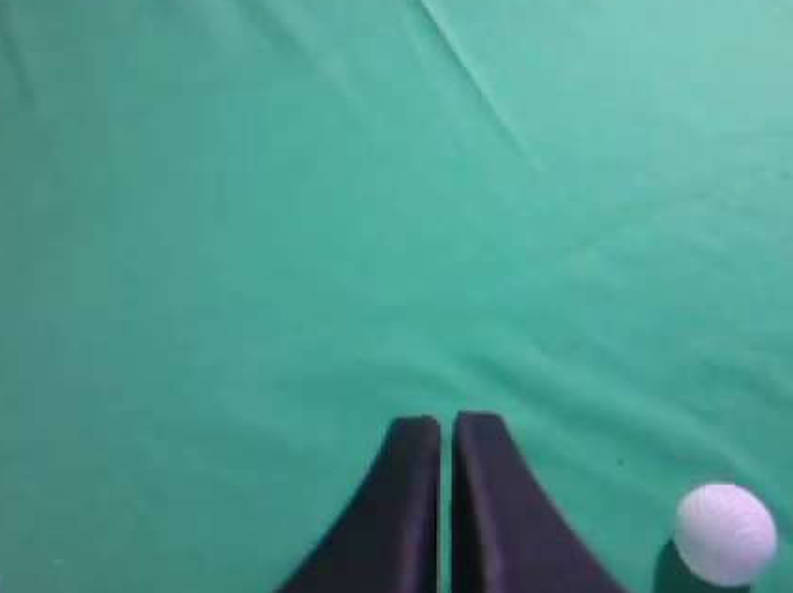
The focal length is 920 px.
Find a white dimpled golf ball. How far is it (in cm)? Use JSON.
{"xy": [724, 536], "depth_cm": 35.3}
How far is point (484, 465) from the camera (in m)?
0.101
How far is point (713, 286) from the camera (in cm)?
46.6
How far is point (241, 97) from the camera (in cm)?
48.4
